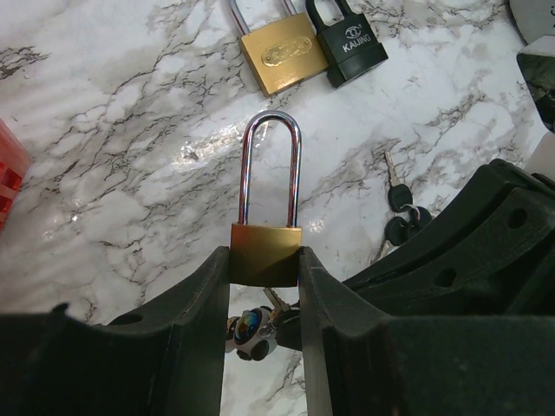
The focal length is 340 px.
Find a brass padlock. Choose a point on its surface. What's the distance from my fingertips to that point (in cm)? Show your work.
Where the fingertips would meet: pixel (265, 255), depth ≈ 14.9 cm
Brass padlock: pixel (263, 251), depth ≈ 14.1 cm
Forward = object depth - fingertip depth = 14.1 - 14.9 = -0.8 cm
Right of the fingertips ≈ -0.1 cm
Down from the fingertips ≈ -0.2 cm
Distance = √(forward² + right² + down²) = √((-0.8)² + (-0.1)² + (-0.2)²) = 0.8 cm
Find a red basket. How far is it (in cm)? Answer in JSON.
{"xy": [14, 158], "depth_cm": 18.2}
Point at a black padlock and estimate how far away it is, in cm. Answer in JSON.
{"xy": [351, 48], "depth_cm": 29.4}
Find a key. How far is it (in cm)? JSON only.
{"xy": [400, 195], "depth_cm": 34.1}
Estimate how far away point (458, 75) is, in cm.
37.9
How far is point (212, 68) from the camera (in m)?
0.275
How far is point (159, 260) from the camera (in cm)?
26.0
